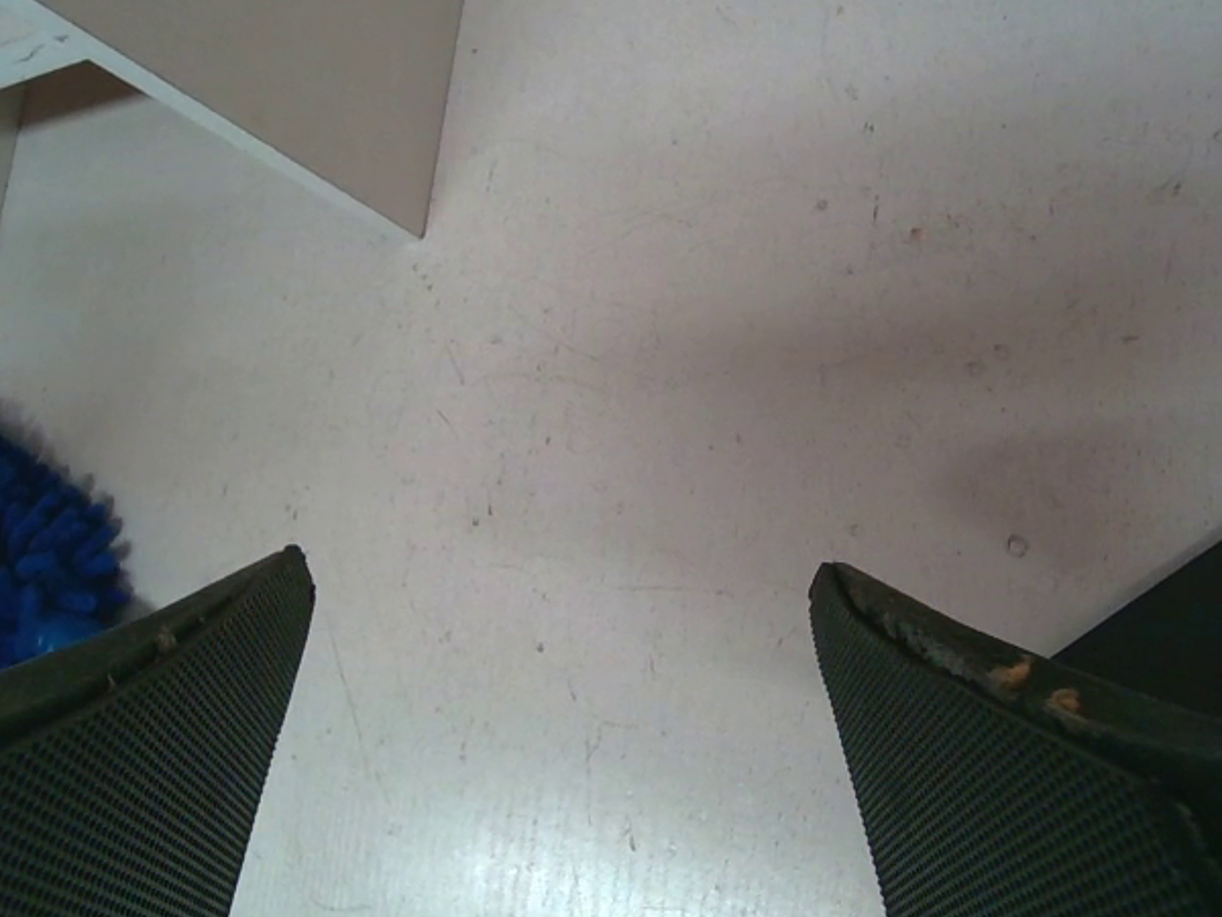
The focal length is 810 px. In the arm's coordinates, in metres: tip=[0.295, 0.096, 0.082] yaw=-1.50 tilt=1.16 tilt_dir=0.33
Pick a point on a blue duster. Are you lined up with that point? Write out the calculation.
Blue duster: at (21, 569)
Spot straight below the gripper: (701, 599)
Error right in the image ≈ -0.273 m
Error up in the image ≈ 0.016 m
Image right, in the arm's axes = (cos(yaw), sin(yaw)) = (cos(-1.50), sin(-1.50)) = (0.071, -0.997)
Image up, in the arm's axes = (-sin(yaw), cos(yaw)) = (0.997, 0.071)
Move = error right × image right + error up × image up = -0.273 × (0.071, -0.997) + 0.016 × (0.997, 0.071) = (-0.003, 0.273) m
Target = tip + move = (0.295, 0.096) + (-0.003, 0.273) = (0.292, 0.369) m
Distance to move = √((-0.003)² + 0.273²) = 0.273 m
Lined up (within 0.02 m)? 0.273 ≥ 0.02, so no
